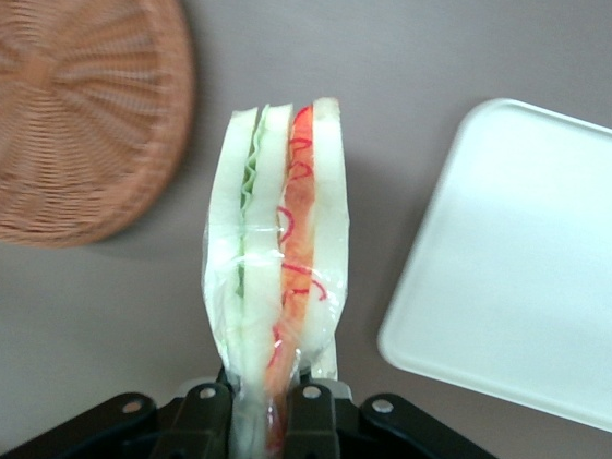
> Need depth of pixel (508,244) from the camera. Give it in centimeters. Reply in plain English.
The distance from the camera to pixel (508,244) comes out to 37.6 centimeters.
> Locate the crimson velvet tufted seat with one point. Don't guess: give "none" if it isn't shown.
none
> Is there a sandwich in this image? Reply YES or NO.
YES.
> What's the depth of pixel (270,447) in this frame (centimeters)? Reply in plain English.
The range from the camera to pixel (270,447) is 11.8 centimeters.
